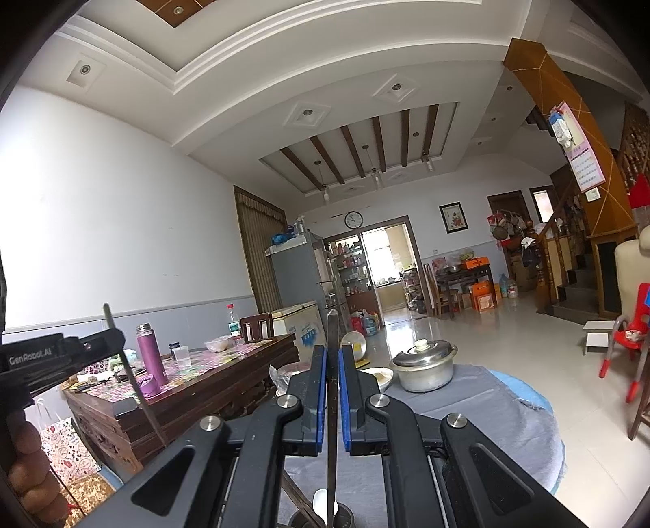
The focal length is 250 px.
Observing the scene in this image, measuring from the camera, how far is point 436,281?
4.42 meters

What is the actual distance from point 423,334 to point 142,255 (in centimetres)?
355.8

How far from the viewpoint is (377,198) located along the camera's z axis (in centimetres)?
487.0

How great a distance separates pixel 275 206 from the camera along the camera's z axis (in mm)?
4244

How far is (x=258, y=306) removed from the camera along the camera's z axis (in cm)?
295.8

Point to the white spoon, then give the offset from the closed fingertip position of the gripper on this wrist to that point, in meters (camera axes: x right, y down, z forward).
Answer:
(320, 499), offset (-0.012, 0.231, 0.099)

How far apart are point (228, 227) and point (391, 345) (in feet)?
8.82

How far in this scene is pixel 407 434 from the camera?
0.207ft

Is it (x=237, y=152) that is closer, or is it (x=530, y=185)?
(x=237, y=152)

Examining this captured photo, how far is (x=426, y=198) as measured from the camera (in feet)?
15.12

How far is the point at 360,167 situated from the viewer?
3788mm

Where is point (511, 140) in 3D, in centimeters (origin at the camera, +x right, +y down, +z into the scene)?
(363.5, -291.6, 335.2)

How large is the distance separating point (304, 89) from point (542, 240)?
313.2 centimetres

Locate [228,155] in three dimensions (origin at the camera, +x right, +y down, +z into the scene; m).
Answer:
(-1.151, -1.501, 2.411)

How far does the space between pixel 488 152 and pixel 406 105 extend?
3.16 metres

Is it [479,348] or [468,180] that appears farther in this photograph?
[468,180]

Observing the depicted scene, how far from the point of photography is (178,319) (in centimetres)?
170.5

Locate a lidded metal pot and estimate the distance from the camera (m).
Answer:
(425, 365), 0.654 m

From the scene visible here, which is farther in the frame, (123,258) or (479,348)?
(479,348)
